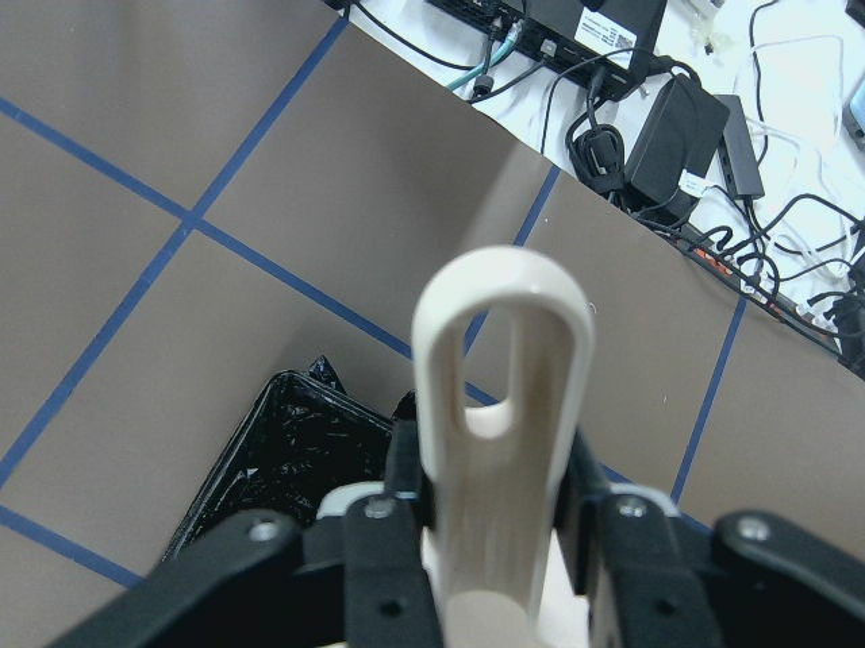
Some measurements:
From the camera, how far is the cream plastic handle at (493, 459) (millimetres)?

150

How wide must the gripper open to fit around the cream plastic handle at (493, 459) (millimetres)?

32

